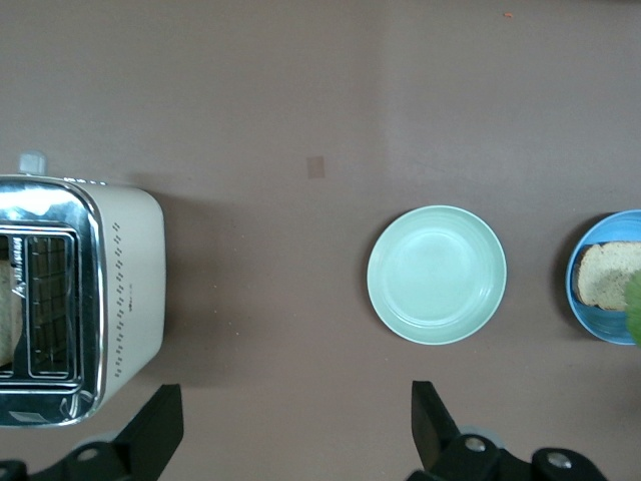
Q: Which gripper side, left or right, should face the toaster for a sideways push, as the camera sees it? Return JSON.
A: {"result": "left"}
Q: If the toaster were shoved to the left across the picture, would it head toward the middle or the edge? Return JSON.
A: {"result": "the edge"}
